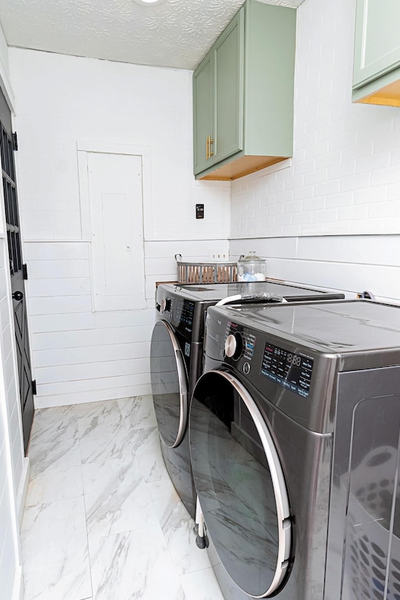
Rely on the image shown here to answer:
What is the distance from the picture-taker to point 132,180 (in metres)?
3.15

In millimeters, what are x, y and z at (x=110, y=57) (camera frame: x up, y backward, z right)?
(1702, -2891, -630)

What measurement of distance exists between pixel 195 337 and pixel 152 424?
4.87 ft

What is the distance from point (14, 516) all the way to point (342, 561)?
1.19 meters

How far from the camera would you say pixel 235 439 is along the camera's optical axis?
3.57 ft

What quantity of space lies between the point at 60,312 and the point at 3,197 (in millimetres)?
1180

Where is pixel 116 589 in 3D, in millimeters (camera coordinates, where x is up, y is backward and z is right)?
(-1082, -1472, -312)

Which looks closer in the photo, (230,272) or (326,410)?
(326,410)

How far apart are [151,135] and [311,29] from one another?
1355mm

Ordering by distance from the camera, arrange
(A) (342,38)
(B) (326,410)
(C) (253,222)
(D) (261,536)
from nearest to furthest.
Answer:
(B) (326,410) < (D) (261,536) < (A) (342,38) < (C) (253,222)

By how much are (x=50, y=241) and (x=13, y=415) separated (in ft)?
4.91

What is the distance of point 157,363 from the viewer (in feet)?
6.64

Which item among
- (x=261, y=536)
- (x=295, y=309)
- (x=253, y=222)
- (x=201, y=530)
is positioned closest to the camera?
(x=261, y=536)

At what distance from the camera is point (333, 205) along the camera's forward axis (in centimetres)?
206

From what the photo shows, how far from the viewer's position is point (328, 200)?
2095 mm

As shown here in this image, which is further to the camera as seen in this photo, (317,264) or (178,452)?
(317,264)

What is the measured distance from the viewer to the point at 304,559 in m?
0.83

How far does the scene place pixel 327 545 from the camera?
82 centimetres

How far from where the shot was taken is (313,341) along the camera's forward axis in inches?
34.5

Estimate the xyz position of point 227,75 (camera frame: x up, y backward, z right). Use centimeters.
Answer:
(137, -252, 17)

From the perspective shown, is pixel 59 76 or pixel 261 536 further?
pixel 59 76

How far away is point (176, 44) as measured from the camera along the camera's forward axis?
2.72 metres

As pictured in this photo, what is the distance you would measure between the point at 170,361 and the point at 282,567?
0.98 meters
